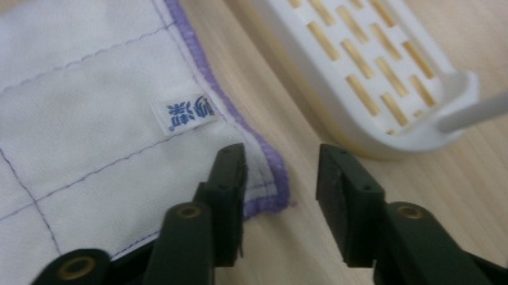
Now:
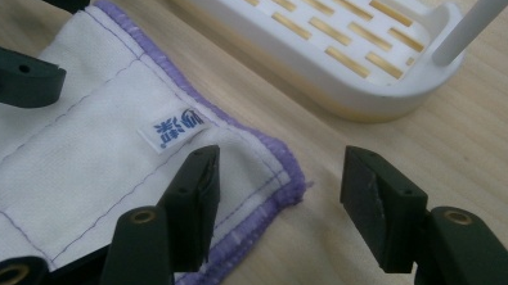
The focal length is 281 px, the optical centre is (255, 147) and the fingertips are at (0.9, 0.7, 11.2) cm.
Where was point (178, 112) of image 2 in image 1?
[192, 97]
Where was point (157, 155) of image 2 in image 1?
[161, 133]
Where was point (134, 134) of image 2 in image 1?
[144, 104]
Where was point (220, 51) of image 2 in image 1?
[246, 39]
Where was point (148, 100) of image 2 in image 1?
[165, 75]
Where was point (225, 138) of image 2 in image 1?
[230, 135]
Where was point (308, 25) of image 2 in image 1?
[339, 45]
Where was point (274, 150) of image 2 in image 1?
[271, 163]
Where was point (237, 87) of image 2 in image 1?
[252, 82]
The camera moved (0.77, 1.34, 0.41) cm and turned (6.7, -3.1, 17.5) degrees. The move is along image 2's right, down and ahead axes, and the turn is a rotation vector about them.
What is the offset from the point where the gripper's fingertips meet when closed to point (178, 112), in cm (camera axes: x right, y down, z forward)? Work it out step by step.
Same point in image 1: (192, 97)
Lens distortion: small
With the camera's turn undone = (192, 97) rotated by (-6.7, 3.1, -17.5) degrees = (201, 149)
Disparity in y = 149 - 112 = 37 px
Pixels from centre = 149 - 147 = 2 px
Depth = (focal length · move down - pixels from centre · move ahead) / disparity = (281 · 1.34 - 2 · 0.41) / 37 = (376.54 - 0.82) / 37 = 375.72 / 37 = 10.2 cm
Right of the camera = (x - centre x) · depth / focal length = (178 - 255) · 10.2 / 281 = -2.8 cm
Down from the camera = (y - centre y) · depth / focal length = (112 - 147) · 10.2 / 281 = -1.3 cm
From the fingertips = (right, down, depth) - fingertips = (-2.8, -1.3, 10.2) - (0.9, 0.7, 11.2) = (-3.7, -2.0, -1.0) cm
Would the fingertips close on that exact spot? no
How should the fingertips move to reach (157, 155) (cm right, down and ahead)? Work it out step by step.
Same point in image 1: (161, 133)
Lens distortion: small
With the camera's turn undone = (161, 133) rotated by (-6.7, 3.1, -17.5) degrees = (182, 192)
Disparity in y = 192 - 155 = 37 px
Pixels from centre = 192 - 147 = 45 px
Depth = (focal length · move down - pixels from centre · move ahead) / disparity = (281 · 1.34 - 45 · 0.41) / 37 = (376.54 - 18.45) / 37 = 358.09 / 37 = 9.7 cm
Right of the camera = (x - centre x) · depth / focal length = (157 - 255) · 9.7 / 281 = -3.4 cm
Down from the camera = (y - centre y) · depth / focal length = (155 - 147) · 9.7 / 281 = 0.3 cm
From the fingertips = (right, down, depth) - fingertips = (-3.4, 0.3, 9.7) - (0.9, 0.7, 11.2) = (-4.3, -0.4, -1.5) cm
Would the fingertips close on that exact spot? maybe
